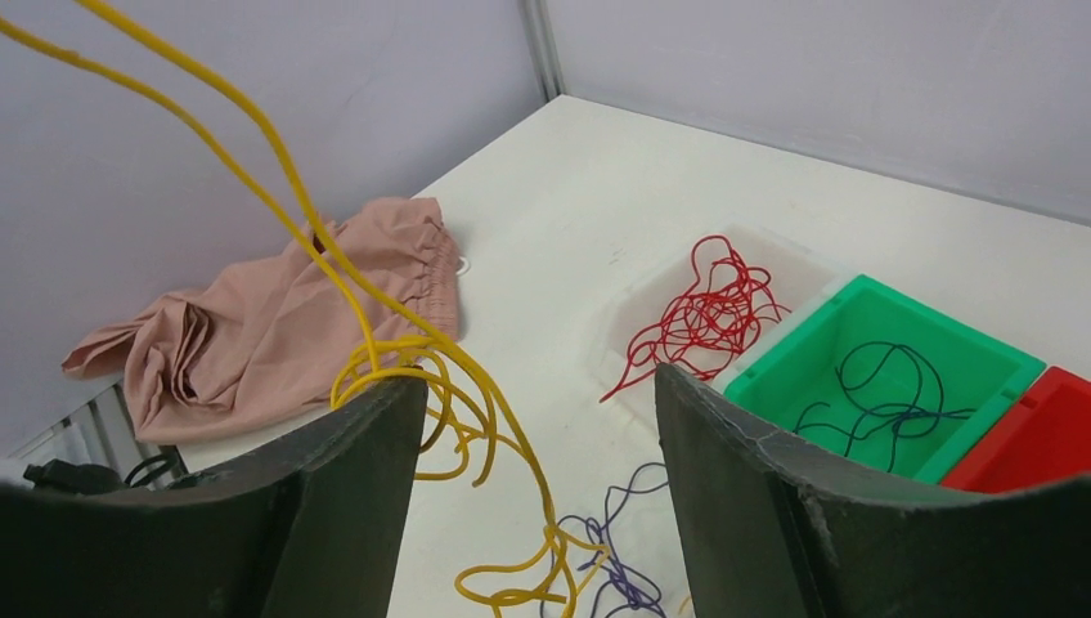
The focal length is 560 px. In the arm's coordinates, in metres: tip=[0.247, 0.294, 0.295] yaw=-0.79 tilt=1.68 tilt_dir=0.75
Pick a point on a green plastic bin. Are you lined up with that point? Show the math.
Green plastic bin: at (785, 385)
Going straight down, the gripper lands: below the picture
Offset right in the picture ≈ 0.123 m
Offset up in the picture ≈ 0.153 m
Picture right, in the arm's axes = (cos(yaw), sin(yaw)) = (cos(-0.79), sin(-0.79)) = (0.704, -0.710)
Picture up, in the arm's axes = (-sin(yaw), cos(yaw)) = (0.710, 0.704)
Move = offset right × picture right + offset up × picture up = 0.123 × (0.704, -0.710) + 0.153 × (0.710, 0.704) = (0.195, 0.020) m
Goal = tip + move = (0.247, 0.294) + (0.195, 0.020) = (0.442, 0.314) m
Length of the move = √(0.195² + 0.020²) = 0.196 m
Lined up (within 0.02 m)? 0.196 ≥ 0.02, so no
